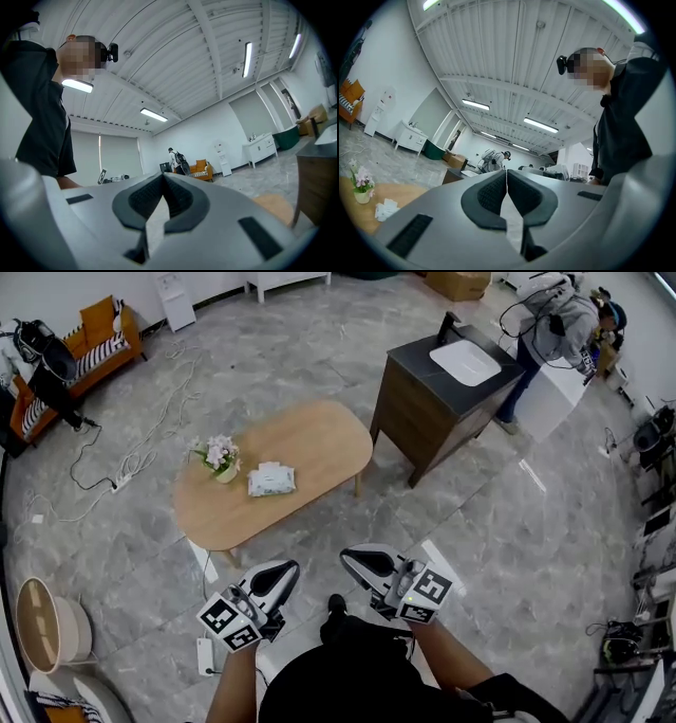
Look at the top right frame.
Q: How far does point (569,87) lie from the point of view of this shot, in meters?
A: 1.316
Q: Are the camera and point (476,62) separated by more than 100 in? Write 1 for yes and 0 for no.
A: 0
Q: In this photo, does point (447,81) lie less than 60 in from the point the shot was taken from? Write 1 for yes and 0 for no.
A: 0
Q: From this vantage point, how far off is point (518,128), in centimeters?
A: 354.4
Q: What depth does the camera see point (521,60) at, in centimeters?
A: 124.3
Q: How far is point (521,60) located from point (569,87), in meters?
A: 1.171
